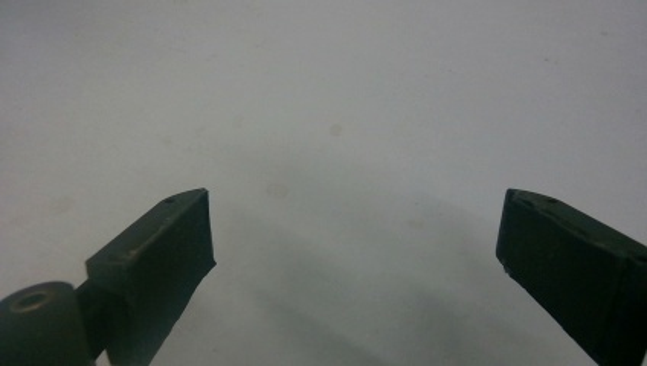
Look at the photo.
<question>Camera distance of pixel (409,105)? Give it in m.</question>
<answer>0.175</answer>
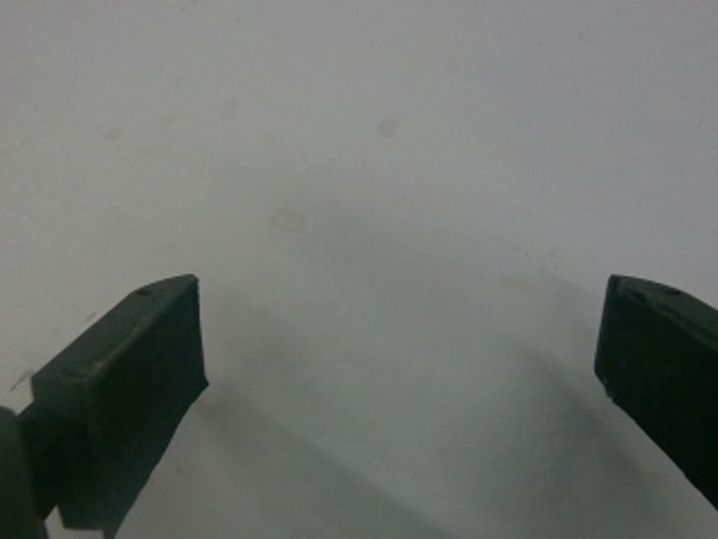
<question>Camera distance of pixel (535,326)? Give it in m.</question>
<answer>0.116</answer>
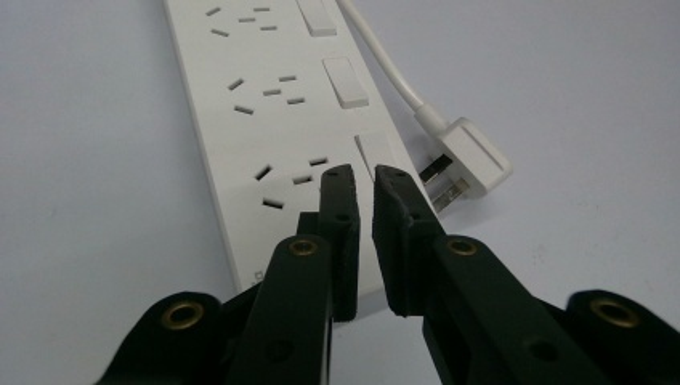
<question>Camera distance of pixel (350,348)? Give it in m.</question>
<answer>0.143</answer>
